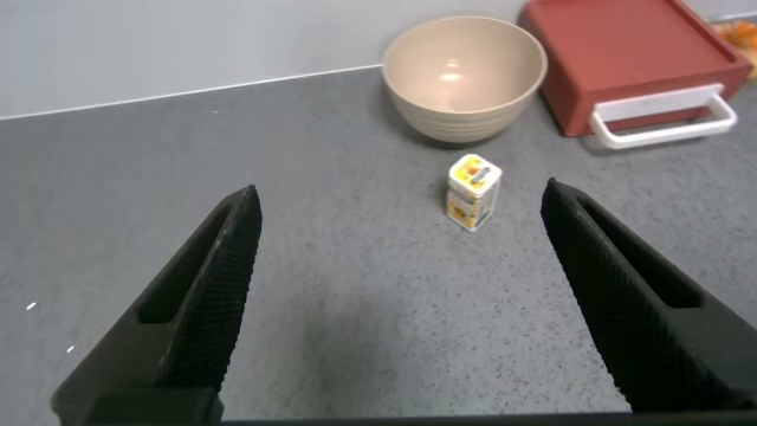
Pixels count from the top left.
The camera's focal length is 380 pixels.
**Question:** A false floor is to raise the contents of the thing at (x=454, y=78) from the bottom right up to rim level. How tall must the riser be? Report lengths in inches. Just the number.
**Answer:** 3.3

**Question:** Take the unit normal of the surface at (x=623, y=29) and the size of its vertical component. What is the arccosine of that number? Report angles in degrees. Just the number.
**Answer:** 1

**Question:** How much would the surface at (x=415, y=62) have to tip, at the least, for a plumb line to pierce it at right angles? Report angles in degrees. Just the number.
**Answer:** 59

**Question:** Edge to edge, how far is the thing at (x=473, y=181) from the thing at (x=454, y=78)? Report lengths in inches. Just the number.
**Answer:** 1.9

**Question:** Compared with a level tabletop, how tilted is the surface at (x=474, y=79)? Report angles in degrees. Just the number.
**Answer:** 38

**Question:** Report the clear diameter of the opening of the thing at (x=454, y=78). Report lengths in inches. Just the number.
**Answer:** 7.5

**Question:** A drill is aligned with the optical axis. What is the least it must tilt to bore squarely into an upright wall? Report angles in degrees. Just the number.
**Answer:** 56

